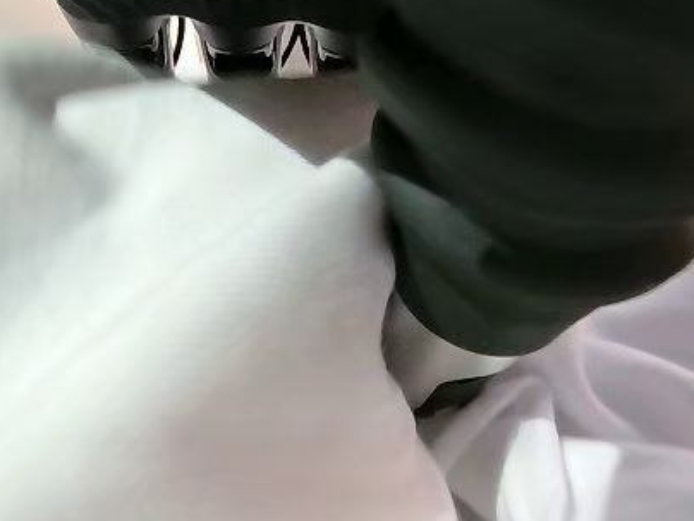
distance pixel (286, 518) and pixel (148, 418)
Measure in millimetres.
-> 25 mm
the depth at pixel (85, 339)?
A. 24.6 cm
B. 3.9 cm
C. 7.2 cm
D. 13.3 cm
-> C
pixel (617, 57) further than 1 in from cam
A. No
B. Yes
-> B
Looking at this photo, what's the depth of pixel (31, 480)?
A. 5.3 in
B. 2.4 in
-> B
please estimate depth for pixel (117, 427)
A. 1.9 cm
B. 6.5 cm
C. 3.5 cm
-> B
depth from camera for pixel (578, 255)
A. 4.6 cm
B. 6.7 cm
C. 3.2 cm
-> B
